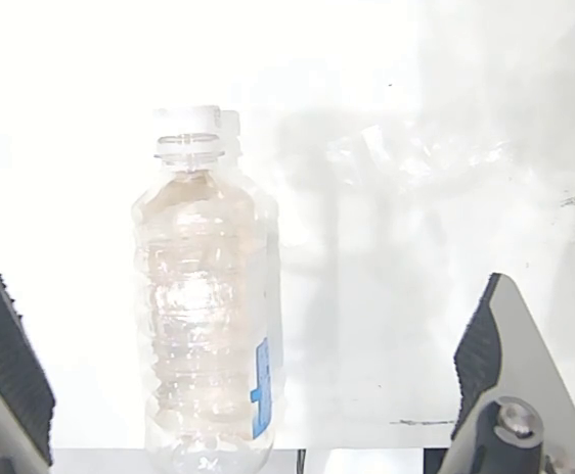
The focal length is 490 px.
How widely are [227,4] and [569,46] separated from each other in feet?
0.54

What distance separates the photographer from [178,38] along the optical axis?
23.7 centimetres

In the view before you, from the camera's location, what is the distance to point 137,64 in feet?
0.78

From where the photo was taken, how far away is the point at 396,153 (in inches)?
9.99

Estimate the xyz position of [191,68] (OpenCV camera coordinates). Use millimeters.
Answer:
(-47, -83, 241)

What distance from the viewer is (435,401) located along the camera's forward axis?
11.26 inches

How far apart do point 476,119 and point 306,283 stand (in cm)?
11.9

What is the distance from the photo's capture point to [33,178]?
0.816 feet

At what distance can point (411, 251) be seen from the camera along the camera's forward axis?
26.5 cm

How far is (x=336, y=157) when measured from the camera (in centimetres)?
25.3

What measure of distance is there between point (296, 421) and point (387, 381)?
58 millimetres

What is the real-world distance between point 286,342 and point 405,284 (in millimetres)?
72

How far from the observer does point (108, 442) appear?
0.943ft

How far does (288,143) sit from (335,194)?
3.6 cm

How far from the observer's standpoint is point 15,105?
0.789ft

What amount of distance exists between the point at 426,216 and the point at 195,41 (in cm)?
14.6

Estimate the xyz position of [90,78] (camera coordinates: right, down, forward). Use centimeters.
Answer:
(-9.9, -8.0, 23.9)

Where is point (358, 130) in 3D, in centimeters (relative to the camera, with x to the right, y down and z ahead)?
(3.5, -5.3, 25.0)
